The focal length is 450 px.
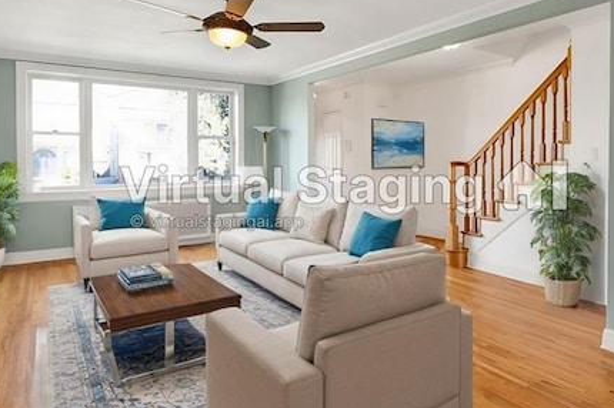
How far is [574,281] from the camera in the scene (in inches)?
147

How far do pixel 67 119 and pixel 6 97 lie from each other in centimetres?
65

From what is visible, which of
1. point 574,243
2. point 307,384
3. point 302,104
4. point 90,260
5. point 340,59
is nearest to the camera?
point 307,384

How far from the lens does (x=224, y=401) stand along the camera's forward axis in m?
1.81

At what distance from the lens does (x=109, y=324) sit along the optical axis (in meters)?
2.60

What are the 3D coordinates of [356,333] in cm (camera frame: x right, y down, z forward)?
(17, 44, 153)

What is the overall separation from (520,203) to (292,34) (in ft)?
9.59

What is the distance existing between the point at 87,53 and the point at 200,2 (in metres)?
2.54

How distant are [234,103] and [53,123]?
240 centimetres

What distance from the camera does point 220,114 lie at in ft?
23.1

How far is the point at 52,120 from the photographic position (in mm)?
5935

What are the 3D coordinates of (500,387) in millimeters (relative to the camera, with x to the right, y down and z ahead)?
(1090, 1028, 2459)

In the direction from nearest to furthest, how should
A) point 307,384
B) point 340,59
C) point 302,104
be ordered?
1. point 307,384
2. point 340,59
3. point 302,104

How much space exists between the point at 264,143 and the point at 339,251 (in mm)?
3464

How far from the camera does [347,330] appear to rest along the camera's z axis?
1561mm

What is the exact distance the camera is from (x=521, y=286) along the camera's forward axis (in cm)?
438

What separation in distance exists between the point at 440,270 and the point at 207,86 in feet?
18.7

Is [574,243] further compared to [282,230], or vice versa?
[282,230]

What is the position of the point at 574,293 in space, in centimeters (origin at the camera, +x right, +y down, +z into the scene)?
(234, 78, 375)

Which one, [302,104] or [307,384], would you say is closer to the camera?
[307,384]

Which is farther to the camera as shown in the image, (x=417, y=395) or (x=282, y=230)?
(x=282, y=230)

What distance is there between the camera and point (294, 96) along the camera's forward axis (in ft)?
21.6

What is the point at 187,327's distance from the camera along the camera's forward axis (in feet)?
11.4
